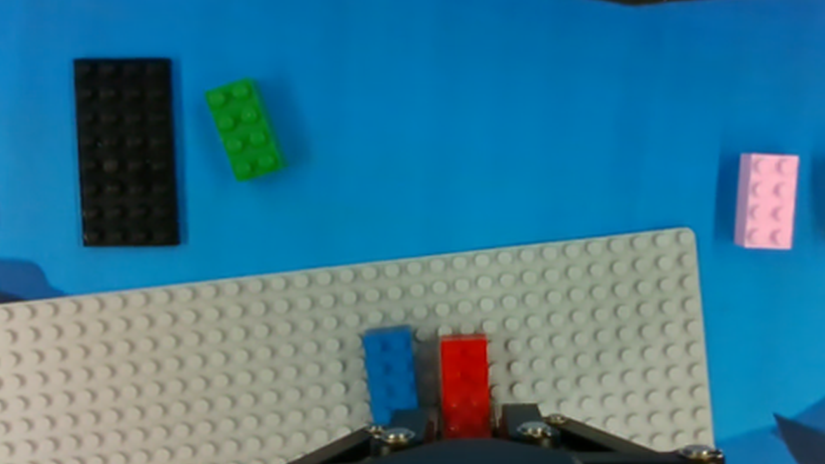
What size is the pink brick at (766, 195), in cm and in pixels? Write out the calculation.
True size: about 3.2 cm
Opposite edges: (763, 247), (769, 155)
Size in pixels = sqrt((769 - 763)^2 + (247 - 155)^2) = 92 px
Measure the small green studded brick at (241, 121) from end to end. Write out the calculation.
True size: about 3.2 cm
Opposite edges: (228, 85), (262, 174)
Size in pixels = sqrt((262 - 228)^2 + (174 - 85)^2) = 95 px
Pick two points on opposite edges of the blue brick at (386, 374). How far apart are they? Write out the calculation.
True size: about 1.5 cm
Opposite edges: (368, 377), (413, 372)
Size in pixels = sqrt((413 - 368)^2 + (377 - 372)^2) = 45 px
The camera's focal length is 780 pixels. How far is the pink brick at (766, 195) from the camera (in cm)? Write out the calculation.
Depth = focal length * true size / size in pixels = 780 * 3.2 / 92 = 27.1 cm
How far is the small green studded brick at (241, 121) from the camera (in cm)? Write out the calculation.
Depth = focal length * true size / size in pixels = 780 * 3.2 / 95 = 26.3 cm
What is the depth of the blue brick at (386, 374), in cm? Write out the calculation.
Depth = focal length * true size / size in pixels = 780 * 1.5 / 45 = 26.0 cm
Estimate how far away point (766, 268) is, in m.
0.281
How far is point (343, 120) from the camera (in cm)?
27.3
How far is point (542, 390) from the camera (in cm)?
28.1
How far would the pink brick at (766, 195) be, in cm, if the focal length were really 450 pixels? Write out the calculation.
Depth = focal length * true size / size in pixels = 450 * 3.2 / 92 = 15.7 cm
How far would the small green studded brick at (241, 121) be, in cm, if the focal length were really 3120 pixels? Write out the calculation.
Depth = focal length * true size / size in pixels = 3120 * 3.2 / 95 = 105.1 cm
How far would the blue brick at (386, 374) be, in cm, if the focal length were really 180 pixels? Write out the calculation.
Depth = focal length * true size / size in pixels = 180 * 1.5 / 45 = 6.0 cm
